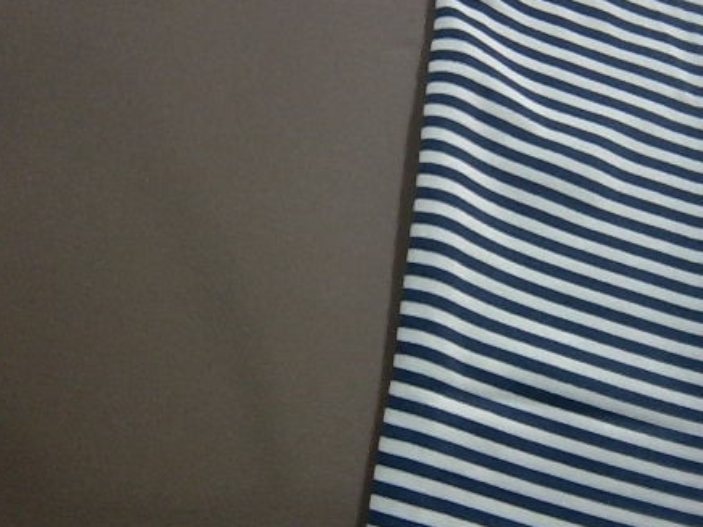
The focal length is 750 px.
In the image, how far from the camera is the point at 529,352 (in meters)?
0.188

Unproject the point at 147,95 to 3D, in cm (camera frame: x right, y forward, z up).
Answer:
(-5.0, 18.1, 4.1)

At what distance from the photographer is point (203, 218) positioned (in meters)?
0.178

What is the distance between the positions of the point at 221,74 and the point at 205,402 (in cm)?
8.0

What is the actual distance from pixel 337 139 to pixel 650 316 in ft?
0.307

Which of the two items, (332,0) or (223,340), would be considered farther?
(332,0)

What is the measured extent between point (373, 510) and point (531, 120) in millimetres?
109

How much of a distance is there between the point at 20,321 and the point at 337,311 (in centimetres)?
7.1

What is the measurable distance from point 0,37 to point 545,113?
0.140m

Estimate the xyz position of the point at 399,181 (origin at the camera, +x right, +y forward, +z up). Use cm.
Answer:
(1.2, 19.0, 2.1)

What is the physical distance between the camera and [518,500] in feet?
0.586

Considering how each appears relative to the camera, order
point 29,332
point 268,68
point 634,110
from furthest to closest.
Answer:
point 634,110, point 268,68, point 29,332

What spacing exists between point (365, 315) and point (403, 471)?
37mm

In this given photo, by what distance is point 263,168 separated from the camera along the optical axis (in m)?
0.183

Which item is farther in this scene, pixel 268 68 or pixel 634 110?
pixel 634 110

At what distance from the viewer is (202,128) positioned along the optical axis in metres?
0.182

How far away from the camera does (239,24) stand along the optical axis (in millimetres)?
190

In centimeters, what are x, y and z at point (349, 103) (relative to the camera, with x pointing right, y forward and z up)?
(-0.1, 19.1, 4.1)

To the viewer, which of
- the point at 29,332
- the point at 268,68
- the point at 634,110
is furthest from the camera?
the point at 634,110

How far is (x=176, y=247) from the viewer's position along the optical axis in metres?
0.175

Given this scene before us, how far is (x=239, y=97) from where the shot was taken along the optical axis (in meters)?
0.186

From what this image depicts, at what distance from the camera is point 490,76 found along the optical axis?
0.655 ft

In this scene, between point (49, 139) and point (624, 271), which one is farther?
point (624, 271)
